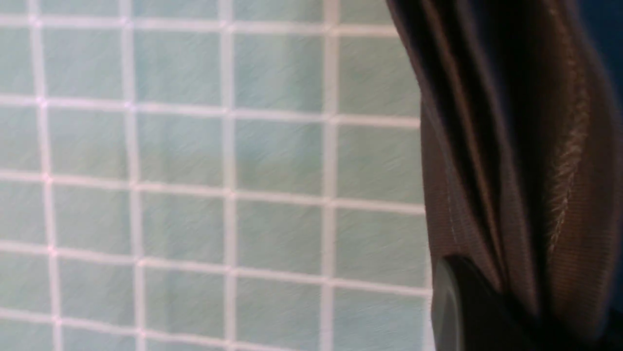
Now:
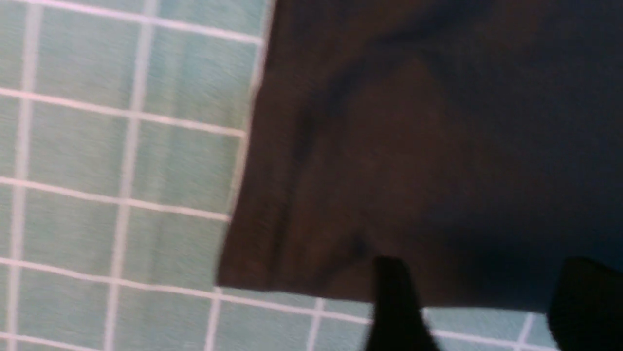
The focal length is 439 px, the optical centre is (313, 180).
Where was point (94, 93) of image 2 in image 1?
[107, 170]
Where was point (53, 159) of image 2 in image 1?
[78, 229]
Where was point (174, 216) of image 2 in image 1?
[180, 273]
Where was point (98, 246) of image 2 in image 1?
[119, 304]
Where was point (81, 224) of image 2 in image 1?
[104, 285]
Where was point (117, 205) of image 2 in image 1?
[132, 267]
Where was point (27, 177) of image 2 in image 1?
[58, 247]
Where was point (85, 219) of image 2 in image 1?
[107, 280]
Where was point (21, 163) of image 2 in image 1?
[52, 235]
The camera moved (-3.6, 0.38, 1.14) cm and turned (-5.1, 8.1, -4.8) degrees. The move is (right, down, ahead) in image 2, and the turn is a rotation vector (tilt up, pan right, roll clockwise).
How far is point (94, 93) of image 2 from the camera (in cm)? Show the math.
Same point in image 1: (107, 170)
Lens distortion: small
With the camera's turn undone = (107, 170) rotated by (5.1, -8.1, 4.8) degrees = (27, 107)
Shift in x = 27 − 94 = -67 px
Pixels from centre = 27 − 313 = -286 px
Depth = (focal length × move right − pixels from centre × move ahead) / shift = (439 × (-3.6) − (-286) × 1.14) / (-67) = (-1580.4 − (-326.04)) / (-67) = -1254.36 / (-67) = 18.7 cm
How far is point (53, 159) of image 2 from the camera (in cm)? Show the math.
Same point in image 1: (78, 229)
Lens distortion: small
With the camera's turn undone = (78, 229) rotated by (5.1, -8.1, 4.8) degrees = (-10, 168)
Shift in x = -10 − 53 = -63 px
Pixels from centre = -10 − 313 = -323 px
Depth = (focal length × move right − pixels from centre × move ahead) / shift = (439 × (-3.6) − (-323) × 1.14) / (-63) = (-1580.4 − (-368.22)) / (-63) = -1212.18 / (-63) = 19.2 cm
